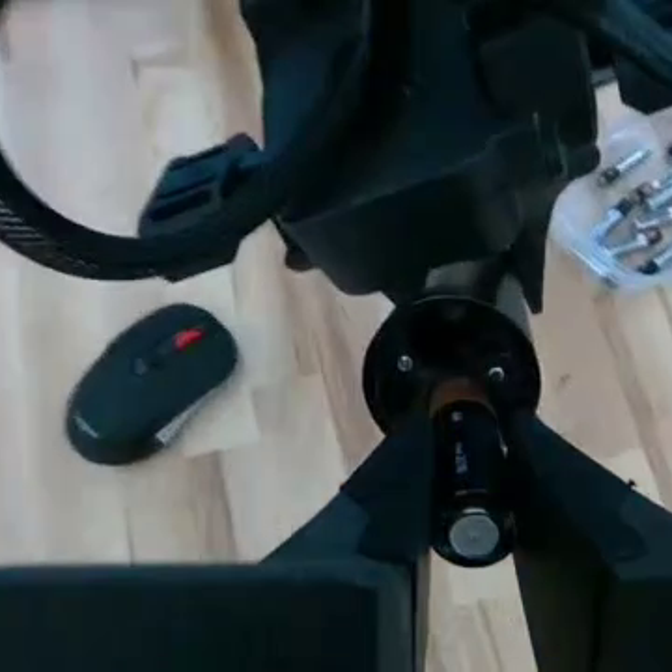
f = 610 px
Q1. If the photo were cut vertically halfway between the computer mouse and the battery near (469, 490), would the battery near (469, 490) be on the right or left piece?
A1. right

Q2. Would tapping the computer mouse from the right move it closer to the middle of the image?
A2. no

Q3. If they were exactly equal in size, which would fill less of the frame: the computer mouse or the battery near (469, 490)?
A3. the computer mouse

